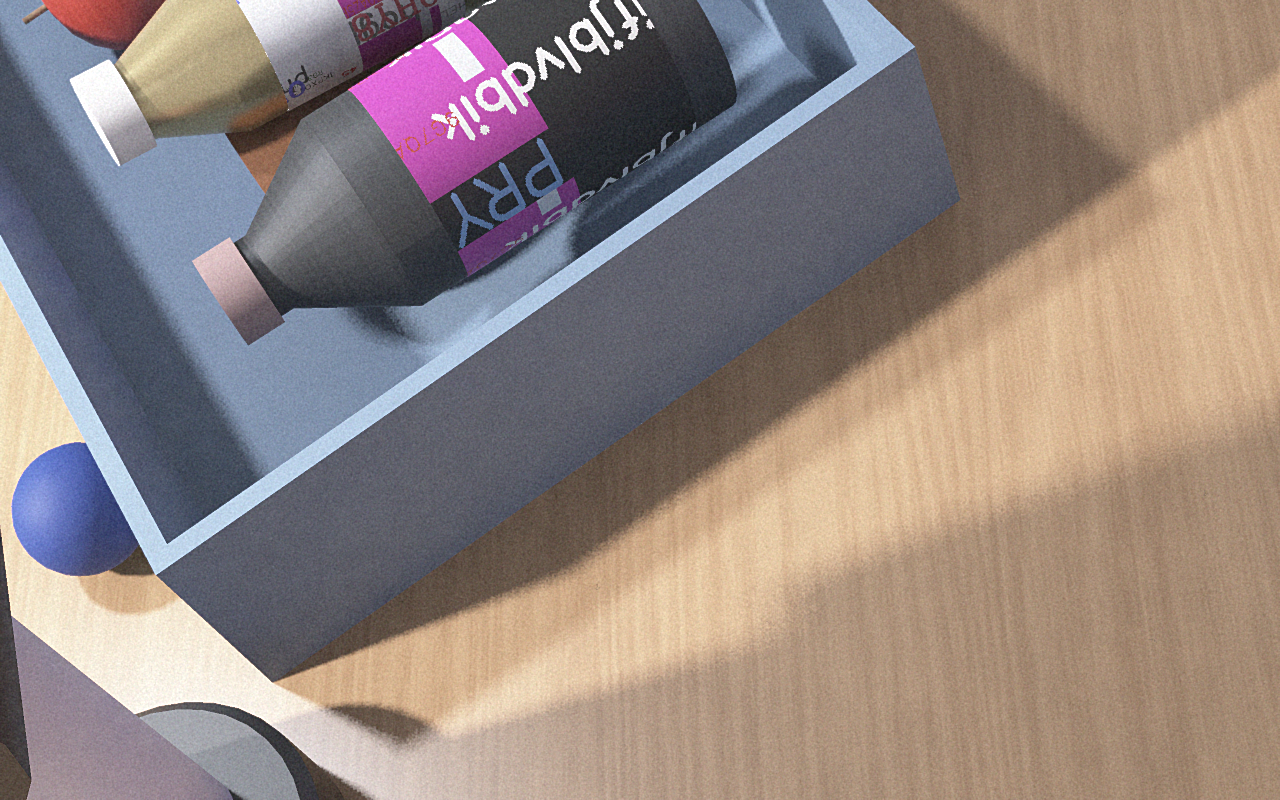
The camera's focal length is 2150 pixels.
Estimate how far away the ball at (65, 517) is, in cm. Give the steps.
Actual span ≈ 4.1 cm
Opposite edges: (35, 459), (96, 574)
Span in the image = sqrt((96 - 35)^2 + (574 - 459)^2) = 130 px
Depth = focal length * actual span / span in the image = 2150 * 4.1 / 130 = 67.8 cm
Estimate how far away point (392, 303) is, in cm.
64.2
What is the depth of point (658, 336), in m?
0.642
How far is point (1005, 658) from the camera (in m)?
0.591
